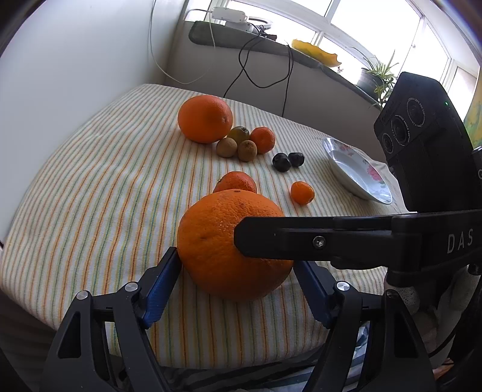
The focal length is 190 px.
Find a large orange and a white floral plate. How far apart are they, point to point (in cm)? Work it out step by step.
Large orange: at (210, 256), depth ~ 8.6 cm
White floral plate: at (360, 178), depth ~ 32.0 cm
Gap across the image ~ 27.7 cm
Depth gap = 32.0 - 8.6 = 23.4 cm
Distance = sqrt(gap across the image**2 + depth gap**2) = sqrt(27.7**2 + 23.4**2) = 36.3 cm
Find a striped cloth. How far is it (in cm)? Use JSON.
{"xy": [98, 216], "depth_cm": 11.7}
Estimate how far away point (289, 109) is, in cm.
57.0
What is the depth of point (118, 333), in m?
0.042
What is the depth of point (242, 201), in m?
0.101
